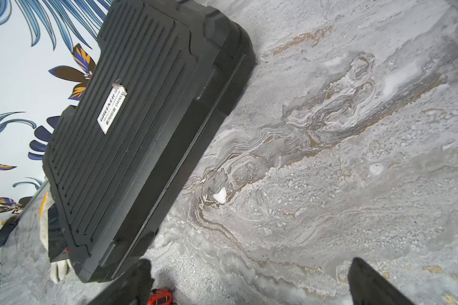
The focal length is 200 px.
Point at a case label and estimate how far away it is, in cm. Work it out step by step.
Pixel: (117, 96)
Edge pixels: (101, 129), (121, 85)
Size in the image = √((121 − 101)² + (129 − 85)²) = 48 px
Physical size ≈ 6.5 cm
Distance = focal length × physical size ÷ size in the image = 200 × 6.5 ÷ 48 = 27.1 cm
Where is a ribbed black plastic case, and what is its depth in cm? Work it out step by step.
Pixel: (177, 53)
Edge pixels: (75, 271), (197, 3)
Size in the image = √((197 − 75)² + (271 − 3)²) = 294 px
Physical size ≈ 34.8 cm
Distance = focal length × physical size ÷ size in the image = 200 × 34.8 ÷ 294 = 23.7 cm
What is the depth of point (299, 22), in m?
0.247
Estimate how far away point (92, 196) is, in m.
0.272
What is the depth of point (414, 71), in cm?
18.4
